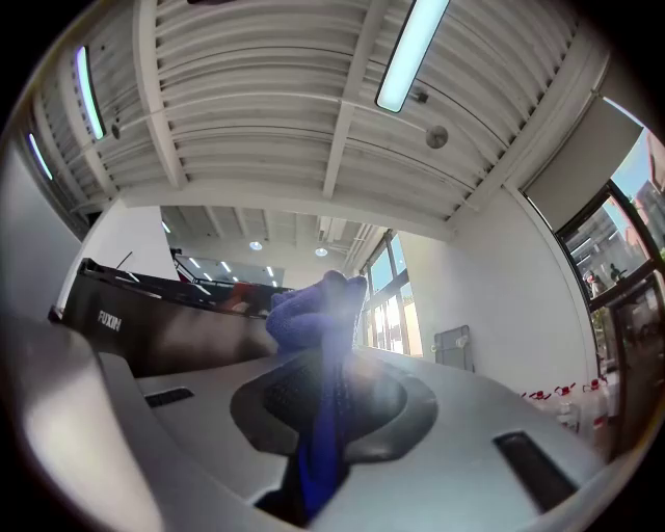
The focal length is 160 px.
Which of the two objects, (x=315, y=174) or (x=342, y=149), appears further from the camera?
(x=315, y=174)

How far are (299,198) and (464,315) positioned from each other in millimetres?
2588

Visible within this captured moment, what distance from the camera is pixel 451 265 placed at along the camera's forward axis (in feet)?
6.92

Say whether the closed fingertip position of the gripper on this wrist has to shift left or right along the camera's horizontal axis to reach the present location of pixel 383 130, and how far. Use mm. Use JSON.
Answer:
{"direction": "right", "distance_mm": 449}

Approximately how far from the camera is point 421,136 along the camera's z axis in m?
1.20

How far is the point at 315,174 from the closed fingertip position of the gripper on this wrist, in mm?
1877

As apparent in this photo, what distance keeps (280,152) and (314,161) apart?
0.38 metres

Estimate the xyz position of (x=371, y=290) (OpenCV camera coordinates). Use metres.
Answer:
(1.234, 0.821, 5.672)

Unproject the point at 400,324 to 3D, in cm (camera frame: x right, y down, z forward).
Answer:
(162.4, 147.0, 379.5)

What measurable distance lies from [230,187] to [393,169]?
1.90 meters

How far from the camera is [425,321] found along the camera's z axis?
2.52 metres

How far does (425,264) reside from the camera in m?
2.72

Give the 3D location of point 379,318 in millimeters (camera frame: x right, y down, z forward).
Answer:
(1356, 1634, 4876)

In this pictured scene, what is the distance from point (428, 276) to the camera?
260.3cm

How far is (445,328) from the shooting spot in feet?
6.73

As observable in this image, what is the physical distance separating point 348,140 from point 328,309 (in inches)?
68.55

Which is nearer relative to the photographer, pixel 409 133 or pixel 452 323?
pixel 409 133

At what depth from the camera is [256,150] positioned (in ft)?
4.29

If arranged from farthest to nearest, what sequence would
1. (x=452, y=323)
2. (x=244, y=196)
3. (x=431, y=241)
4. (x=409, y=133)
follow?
1. (x=431, y=241)
2. (x=452, y=323)
3. (x=244, y=196)
4. (x=409, y=133)

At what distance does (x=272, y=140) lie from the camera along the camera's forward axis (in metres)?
1.25

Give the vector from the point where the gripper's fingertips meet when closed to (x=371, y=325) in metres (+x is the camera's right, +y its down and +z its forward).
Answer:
(1.181, 1.967, 5.153)

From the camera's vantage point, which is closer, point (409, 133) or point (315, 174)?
point (409, 133)

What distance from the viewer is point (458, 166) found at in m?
1.41

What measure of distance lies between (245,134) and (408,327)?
4.50 m

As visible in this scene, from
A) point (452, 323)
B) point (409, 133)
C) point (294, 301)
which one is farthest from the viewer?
point (452, 323)

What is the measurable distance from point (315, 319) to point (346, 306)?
22 millimetres

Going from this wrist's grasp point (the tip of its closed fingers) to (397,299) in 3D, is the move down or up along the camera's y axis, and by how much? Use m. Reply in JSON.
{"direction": "down", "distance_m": 0.814}
